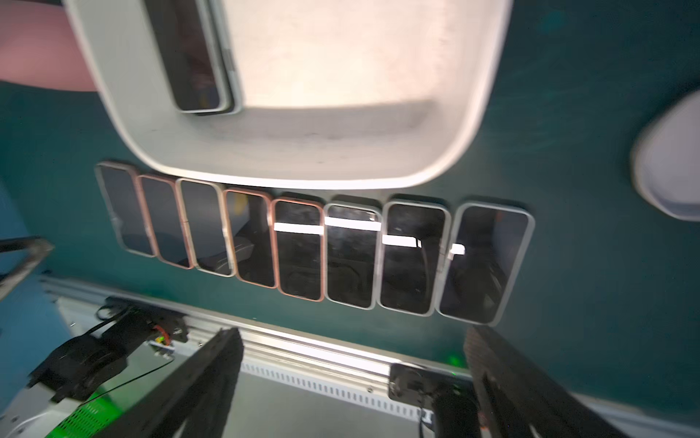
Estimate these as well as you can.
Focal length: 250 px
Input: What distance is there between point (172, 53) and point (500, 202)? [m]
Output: 0.384
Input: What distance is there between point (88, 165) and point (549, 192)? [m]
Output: 0.632
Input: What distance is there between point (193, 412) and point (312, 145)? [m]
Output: 0.241
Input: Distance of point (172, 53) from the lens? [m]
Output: 0.267
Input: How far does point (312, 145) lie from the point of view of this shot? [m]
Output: 0.279
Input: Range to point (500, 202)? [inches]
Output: 10.3
